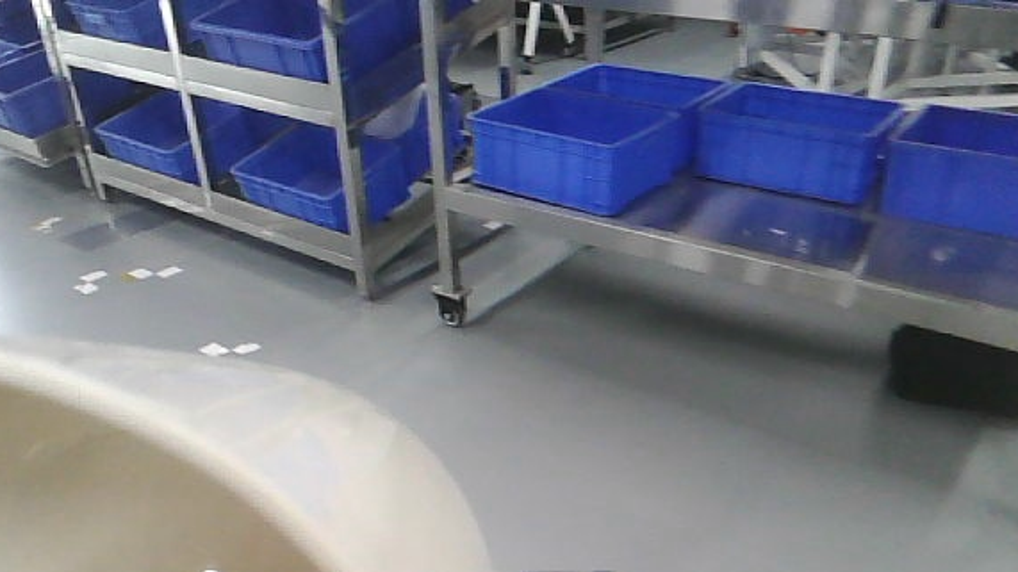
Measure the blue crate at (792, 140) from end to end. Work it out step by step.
Actual size ≈ 39.7 cm
Edge pixels: (699, 127), (881, 154)
Size in pixels = √((881 - 699)² + (154 - 127)²) = 184 px
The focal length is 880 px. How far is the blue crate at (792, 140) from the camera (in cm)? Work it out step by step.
Distance = focal length · actual size / size in pixels = 880 · 39.7 / 184 = 189.9 cm
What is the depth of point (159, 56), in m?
2.462
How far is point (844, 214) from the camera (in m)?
1.867
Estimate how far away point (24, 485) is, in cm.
16.5
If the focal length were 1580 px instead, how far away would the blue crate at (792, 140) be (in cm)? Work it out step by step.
Distance = focal length · actual size / size in pixels = 1580 · 39.7 / 184 = 340.9 cm
